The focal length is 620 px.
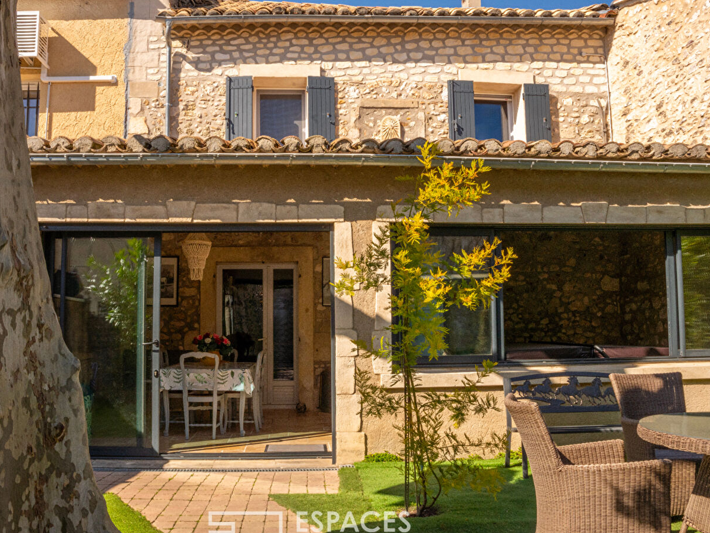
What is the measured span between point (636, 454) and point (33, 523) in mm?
3385

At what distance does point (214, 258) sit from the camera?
9.23 meters

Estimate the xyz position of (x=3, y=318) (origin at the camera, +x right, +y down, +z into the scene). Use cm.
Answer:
(-107, 16, 186)

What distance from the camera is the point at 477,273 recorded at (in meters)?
5.81

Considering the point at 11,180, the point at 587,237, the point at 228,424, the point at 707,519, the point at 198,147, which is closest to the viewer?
the point at 11,180

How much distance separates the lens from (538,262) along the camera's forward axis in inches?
426

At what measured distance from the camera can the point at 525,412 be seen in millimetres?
2740

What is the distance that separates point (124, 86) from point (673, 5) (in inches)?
283

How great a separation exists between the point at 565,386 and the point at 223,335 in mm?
5483

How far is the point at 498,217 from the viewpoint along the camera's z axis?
575cm

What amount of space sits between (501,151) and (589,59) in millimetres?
4472

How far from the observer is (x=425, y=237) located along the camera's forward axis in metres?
3.77

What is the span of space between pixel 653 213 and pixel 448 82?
11.3 ft

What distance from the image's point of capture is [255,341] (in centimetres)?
930

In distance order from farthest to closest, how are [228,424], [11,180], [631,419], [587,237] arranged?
[587,237]
[228,424]
[631,419]
[11,180]

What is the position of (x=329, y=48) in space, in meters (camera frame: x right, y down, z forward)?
(-0.35, -2.94, 8.41)

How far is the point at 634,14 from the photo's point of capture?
857 centimetres

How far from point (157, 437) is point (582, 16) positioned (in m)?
7.52

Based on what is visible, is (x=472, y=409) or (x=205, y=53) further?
(x=205, y=53)

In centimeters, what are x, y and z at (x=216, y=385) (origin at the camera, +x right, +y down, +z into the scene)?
(-152, 130, 674)

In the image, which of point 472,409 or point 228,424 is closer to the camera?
point 472,409

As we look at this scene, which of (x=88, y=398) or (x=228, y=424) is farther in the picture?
(x=228, y=424)

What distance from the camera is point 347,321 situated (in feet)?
18.2
